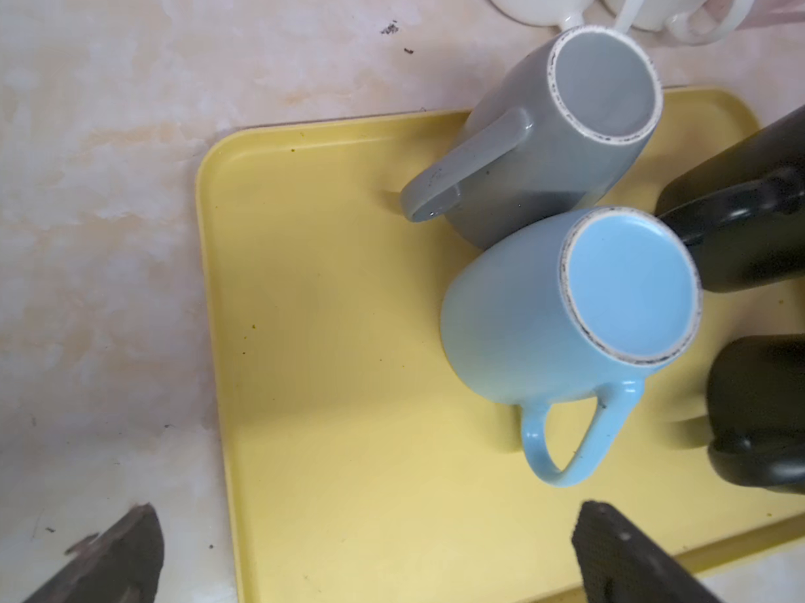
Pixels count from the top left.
How far ahead of the fingertips is the handle located at (x=430, y=195), measured along the gripper's pointing direction (mm)?
149
How much more must the gripper move forward for its fingers to be level with the yellow tray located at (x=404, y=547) (mm)?
83
so is the yellow tray left of the tool tip or what
No
Seen from my wrist camera, is the handle located at (x=430, y=195) above or below my line, and how far (mm)?
up by 28
